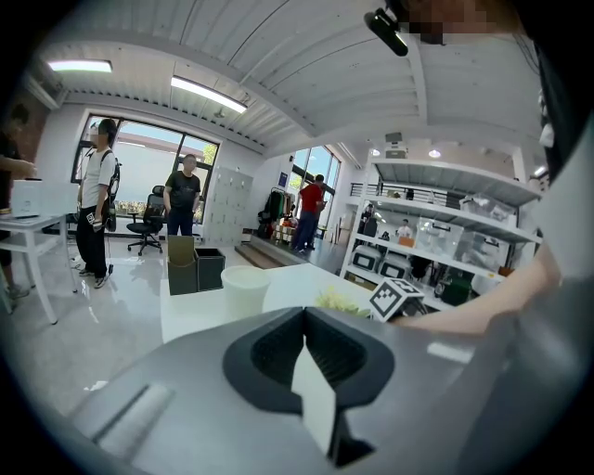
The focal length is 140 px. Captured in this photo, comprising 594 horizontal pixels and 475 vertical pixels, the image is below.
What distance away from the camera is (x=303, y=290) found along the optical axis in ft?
1.87

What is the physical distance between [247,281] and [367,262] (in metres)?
1.46

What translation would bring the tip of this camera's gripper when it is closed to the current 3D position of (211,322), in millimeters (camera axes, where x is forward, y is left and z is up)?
(166, 224, -153)

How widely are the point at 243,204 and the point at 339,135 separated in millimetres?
2547

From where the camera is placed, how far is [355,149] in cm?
560.8

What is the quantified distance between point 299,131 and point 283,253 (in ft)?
8.76

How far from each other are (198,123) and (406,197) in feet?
13.79

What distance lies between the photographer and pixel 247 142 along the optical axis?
314.6cm

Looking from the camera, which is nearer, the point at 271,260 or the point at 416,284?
the point at 416,284

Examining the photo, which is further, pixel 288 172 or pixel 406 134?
pixel 288 172

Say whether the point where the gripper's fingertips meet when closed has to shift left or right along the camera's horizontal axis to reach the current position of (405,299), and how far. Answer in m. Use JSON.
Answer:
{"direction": "right", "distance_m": 0.170}

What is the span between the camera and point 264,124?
2.48 meters

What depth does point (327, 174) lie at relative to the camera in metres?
6.01

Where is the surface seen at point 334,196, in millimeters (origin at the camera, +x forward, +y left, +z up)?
(6301, -1611, 1950)

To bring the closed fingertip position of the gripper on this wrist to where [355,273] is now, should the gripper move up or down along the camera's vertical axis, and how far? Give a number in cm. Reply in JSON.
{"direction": "down", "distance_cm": 31.5}

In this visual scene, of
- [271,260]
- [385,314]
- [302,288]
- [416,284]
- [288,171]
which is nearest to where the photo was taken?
[385,314]

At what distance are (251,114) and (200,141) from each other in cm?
160.1

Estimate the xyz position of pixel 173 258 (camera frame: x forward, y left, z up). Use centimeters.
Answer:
(33.5, 38.4, -6.3)

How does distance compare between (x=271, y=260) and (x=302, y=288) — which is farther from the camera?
(x=271, y=260)

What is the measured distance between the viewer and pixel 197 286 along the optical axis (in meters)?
0.36

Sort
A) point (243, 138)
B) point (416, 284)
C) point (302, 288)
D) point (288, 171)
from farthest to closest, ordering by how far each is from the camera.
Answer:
point (288, 171) > point (243, 138) > point (416, 284) > point (302, 288)

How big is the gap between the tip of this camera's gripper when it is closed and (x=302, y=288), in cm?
50.1

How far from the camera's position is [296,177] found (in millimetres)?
4946

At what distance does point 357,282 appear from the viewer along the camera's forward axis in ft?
4.70

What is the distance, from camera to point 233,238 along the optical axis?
10.720 ft

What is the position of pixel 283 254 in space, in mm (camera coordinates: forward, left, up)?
(2926, 351, -360)

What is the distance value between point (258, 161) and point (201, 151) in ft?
5.04
